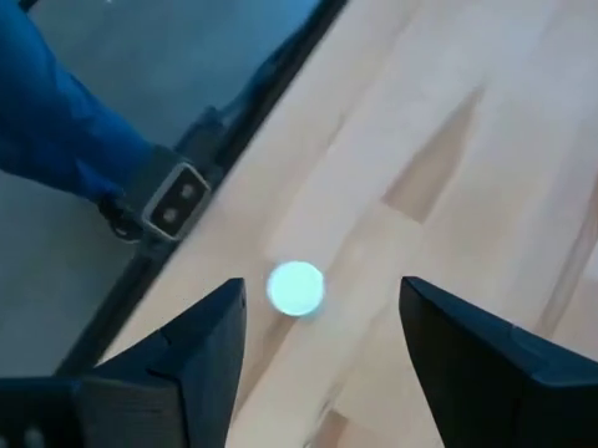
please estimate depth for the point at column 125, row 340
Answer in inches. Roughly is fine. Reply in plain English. Approximately 10 inches.
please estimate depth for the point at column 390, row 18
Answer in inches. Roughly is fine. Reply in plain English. Approximately 12 inches.
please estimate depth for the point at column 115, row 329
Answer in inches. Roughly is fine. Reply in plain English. Approximately 10 inches.
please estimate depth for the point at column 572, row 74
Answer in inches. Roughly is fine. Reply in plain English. Approximately 11 inches.
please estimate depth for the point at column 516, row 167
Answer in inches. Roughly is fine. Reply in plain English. Approximately 10 inches.
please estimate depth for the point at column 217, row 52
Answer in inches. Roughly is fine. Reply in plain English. Approximately 50 inches.
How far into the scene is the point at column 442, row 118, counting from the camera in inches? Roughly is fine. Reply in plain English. The point at column 442, row 118 sits about 11 inches away.
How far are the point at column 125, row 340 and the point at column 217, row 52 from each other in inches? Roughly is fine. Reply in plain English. They're about 47 inches apart.
